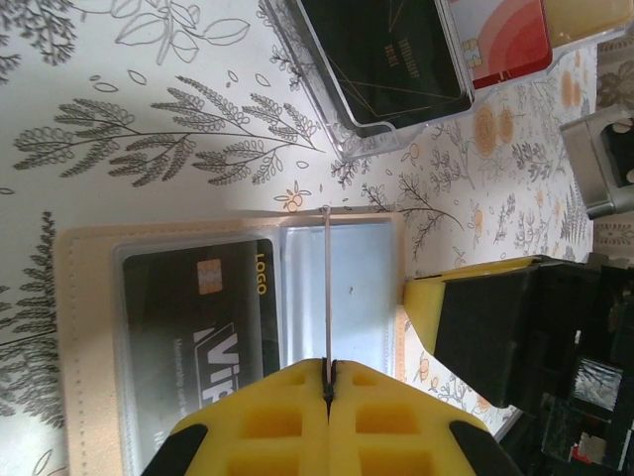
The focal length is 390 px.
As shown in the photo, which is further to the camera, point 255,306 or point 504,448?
point 504,448

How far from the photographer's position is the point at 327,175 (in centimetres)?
17.7

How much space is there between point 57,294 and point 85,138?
0.147 feet

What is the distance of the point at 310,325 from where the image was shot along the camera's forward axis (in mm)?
162

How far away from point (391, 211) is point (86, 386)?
158 mm

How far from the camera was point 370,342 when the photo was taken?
194 mm

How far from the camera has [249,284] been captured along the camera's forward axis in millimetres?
139

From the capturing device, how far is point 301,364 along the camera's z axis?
8.7 cm

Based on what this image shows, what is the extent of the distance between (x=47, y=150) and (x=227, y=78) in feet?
0.210

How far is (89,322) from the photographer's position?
0.113 meters

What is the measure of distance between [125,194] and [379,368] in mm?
147

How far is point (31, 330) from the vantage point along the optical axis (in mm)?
103

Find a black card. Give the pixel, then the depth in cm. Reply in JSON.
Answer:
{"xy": [198, 327], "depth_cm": 12.6}

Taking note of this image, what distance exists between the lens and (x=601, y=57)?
0.554 m

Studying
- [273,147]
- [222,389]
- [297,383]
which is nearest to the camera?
[297,383]

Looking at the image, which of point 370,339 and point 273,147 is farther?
point 370,339

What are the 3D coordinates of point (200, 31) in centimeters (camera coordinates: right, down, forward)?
(-4.1, -7.1, 13.2)

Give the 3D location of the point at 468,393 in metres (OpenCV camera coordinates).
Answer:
(0.111, 0.116, 0.289)
